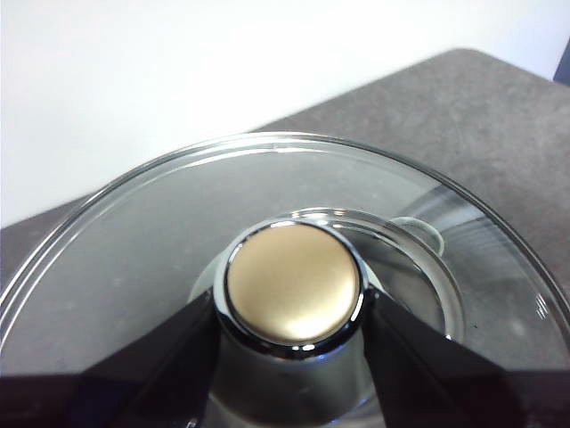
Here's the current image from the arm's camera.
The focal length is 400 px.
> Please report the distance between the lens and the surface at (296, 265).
Its depth is about 0.111 meters.
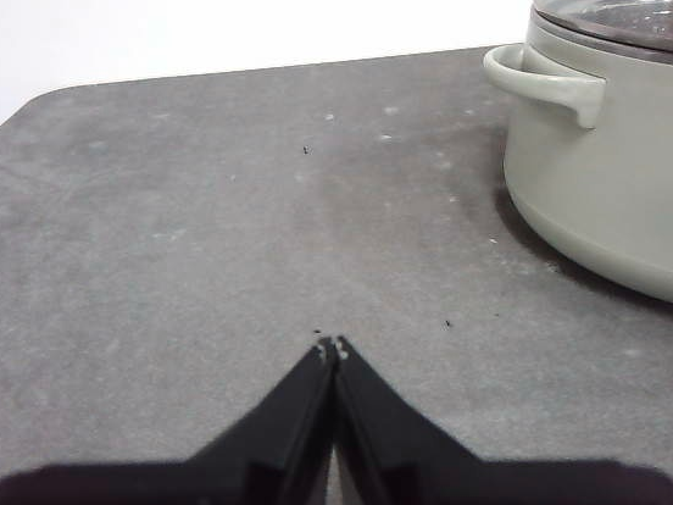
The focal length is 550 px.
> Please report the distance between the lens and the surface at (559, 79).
Its depth is about 0.263 meters.
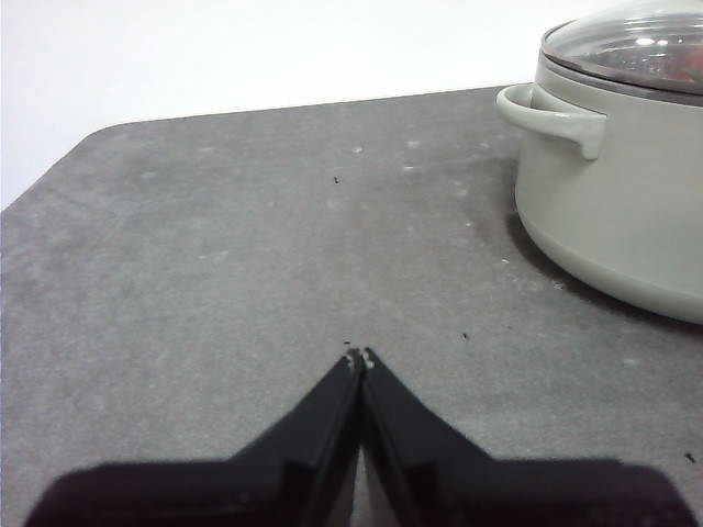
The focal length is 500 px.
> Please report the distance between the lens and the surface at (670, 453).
Its depth is about 0.228 meters.
